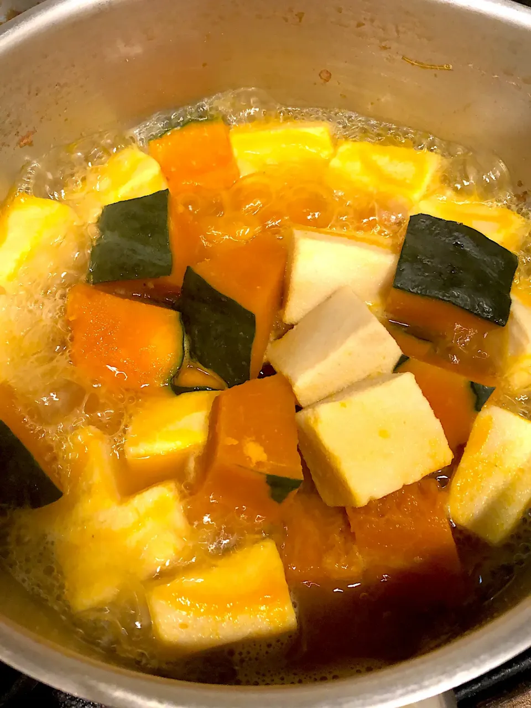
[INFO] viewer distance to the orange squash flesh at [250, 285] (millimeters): 205
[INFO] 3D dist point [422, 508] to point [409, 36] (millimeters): 120
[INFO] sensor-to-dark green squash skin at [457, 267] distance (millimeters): 202
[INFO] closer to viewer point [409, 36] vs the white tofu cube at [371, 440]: white tofu cube at [371, 440]
